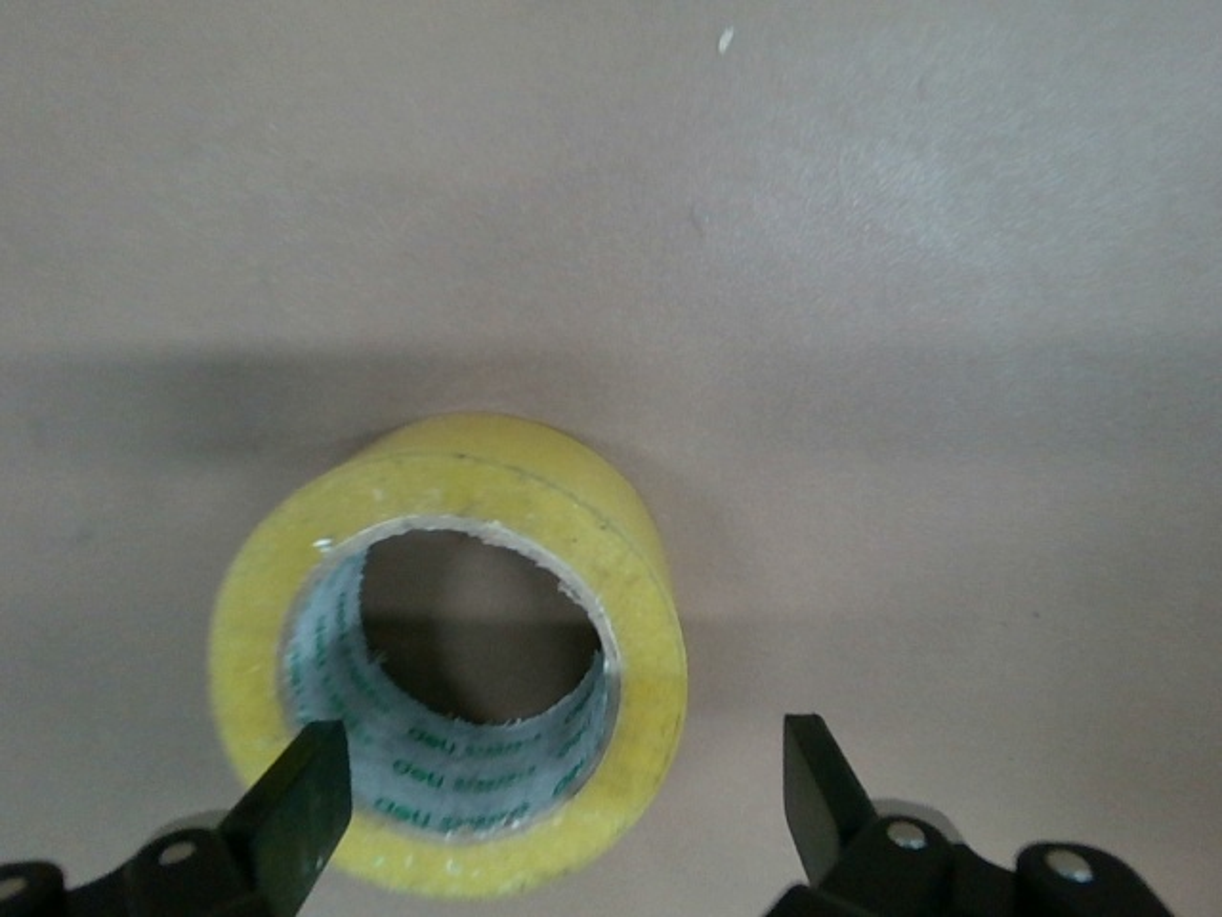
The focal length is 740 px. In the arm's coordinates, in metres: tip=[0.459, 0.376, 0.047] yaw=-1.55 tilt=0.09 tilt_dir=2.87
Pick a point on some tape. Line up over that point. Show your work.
Tape: at (472, 810)
Spot straight below the gripper: (580, 637)
Error right in the picture ≈ -0.025 m
Error up in the picture ≈ -0.028 m
Picture right, in the arm's axes = (cos(yaw), sin(yaw)) = (cos(-1.55), sin(-1.55)) = (0.021, -1.000)
Picture up, in the arm's axes = (-sin(yaw), cos(yaw)) = (1.000, 0.021)
Move = error right · picture right + error up · picture up = -0.025 · (0.021, -1.000) + (-0.028) · (1.000, 0.021) = (-0.029, 0.024) m
New position = tip + move = (0.459, 0.376) + (-0.029, 0.024) = (0.430, 0.400) m
Distance to move = √((-0.029)² + 0.024²) = 0.038 m
Lined up before moving (within 0.02 m)? 0.038 ≥ 0.02, so no
